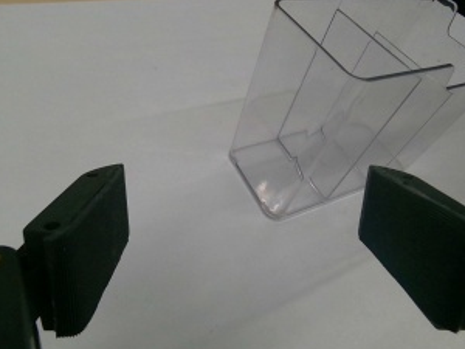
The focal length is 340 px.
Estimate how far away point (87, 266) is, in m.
0.08
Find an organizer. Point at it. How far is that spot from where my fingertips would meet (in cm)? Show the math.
Where the fingertips would meet: at (253, 189), depth ≈ 11.2 cm
Organizer: at (351, 114), depth ≈ 13.8 cm
Ahead = object depth − fingertip depth = 13.8 − 11.2 = 2.6 cm
Right of the fingertips ≈ 4.3 cm
Down from the fingertips ≈ -3.0 cm
Distance = √(ahead² + right² + down²) = √(2.6² + 4.3² + (-3.0)²) = 5.9 cm
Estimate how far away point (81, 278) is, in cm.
7.4
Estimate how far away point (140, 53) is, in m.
0.28
